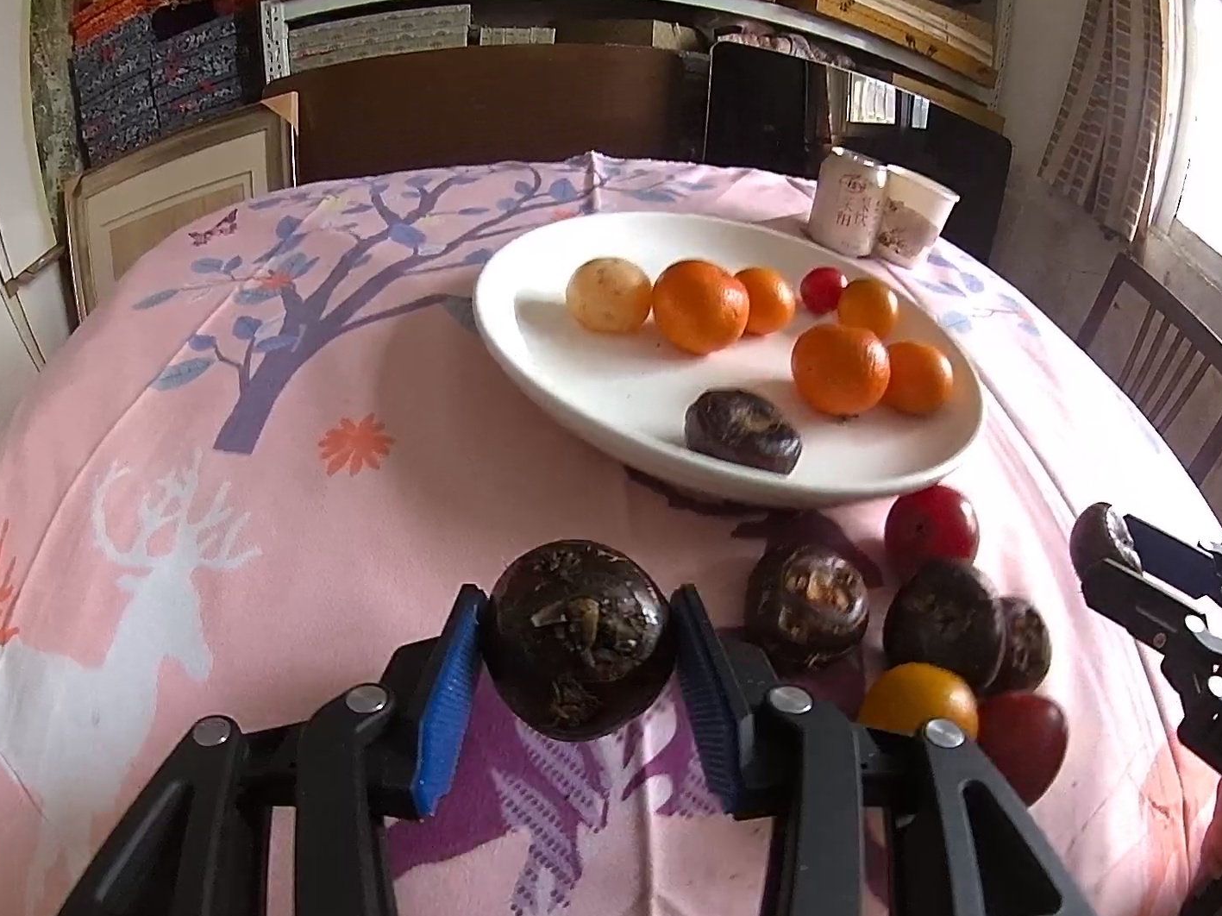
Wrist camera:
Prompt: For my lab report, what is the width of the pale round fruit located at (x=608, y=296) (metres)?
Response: 0.041 m

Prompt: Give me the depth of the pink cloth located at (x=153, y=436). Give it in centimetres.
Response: 19.7 cm

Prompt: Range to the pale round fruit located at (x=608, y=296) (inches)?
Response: 9.4 in

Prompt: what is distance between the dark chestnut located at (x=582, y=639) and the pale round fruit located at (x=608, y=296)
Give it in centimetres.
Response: 18.1 cm

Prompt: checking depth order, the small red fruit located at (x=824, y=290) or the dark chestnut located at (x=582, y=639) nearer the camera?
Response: The dark chestnut

